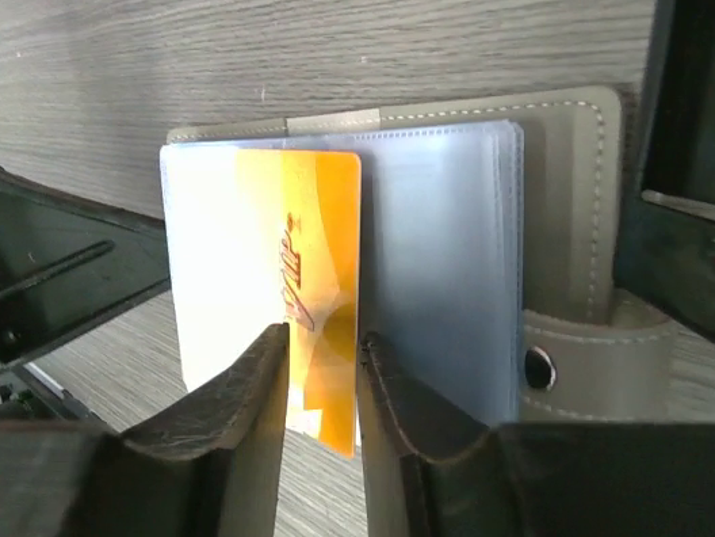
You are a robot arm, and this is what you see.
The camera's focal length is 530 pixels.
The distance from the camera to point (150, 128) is 8.8 inches.
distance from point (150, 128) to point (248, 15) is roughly 3.0 inches
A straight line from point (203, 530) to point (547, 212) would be 3.9 inches long.
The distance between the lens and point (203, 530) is 2.3 inches.
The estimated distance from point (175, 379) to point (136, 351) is 1.4 inches.
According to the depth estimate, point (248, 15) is 6.8 inches from the camera.
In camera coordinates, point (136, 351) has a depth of 10.8 inches.
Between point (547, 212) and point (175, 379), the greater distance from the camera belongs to point (175, 379).
